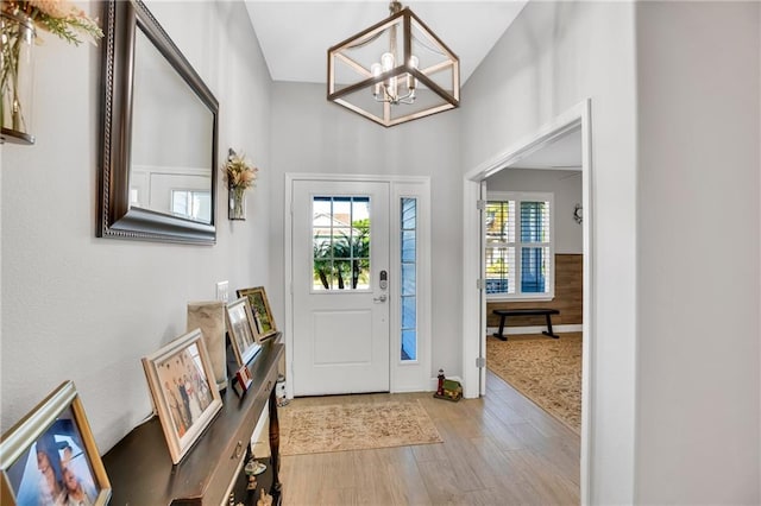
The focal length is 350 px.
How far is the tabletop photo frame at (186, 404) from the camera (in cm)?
88.4
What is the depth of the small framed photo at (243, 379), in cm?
119.6
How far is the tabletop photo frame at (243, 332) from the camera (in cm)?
152.9
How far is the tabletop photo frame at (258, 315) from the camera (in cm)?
200.4
